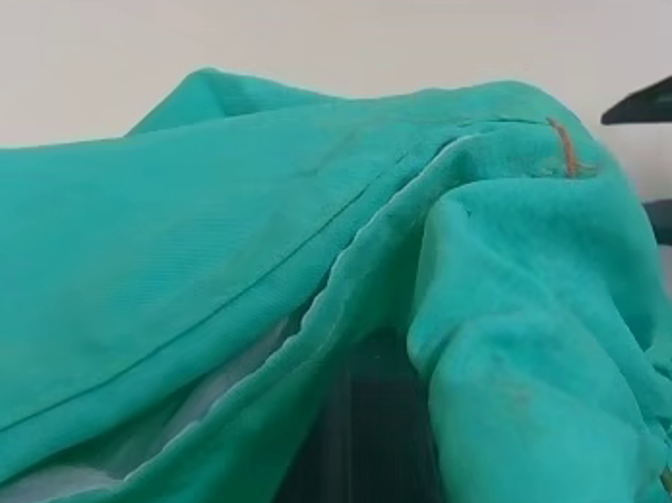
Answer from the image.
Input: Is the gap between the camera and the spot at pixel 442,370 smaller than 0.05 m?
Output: no
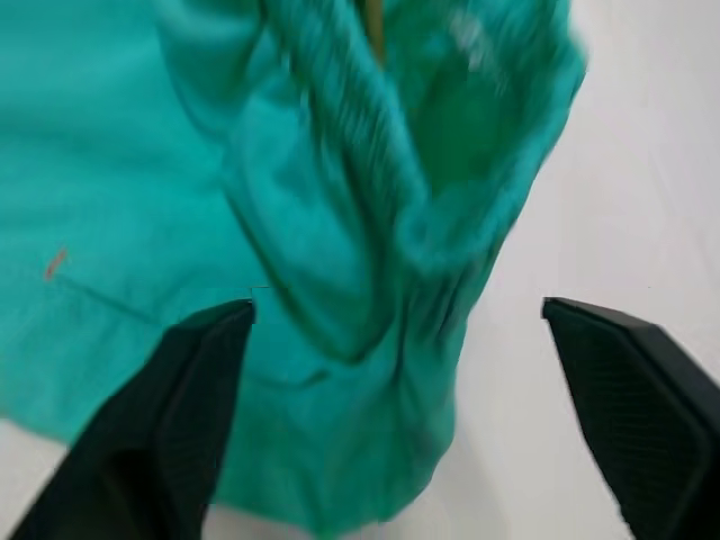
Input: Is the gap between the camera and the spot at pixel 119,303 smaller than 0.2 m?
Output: yes
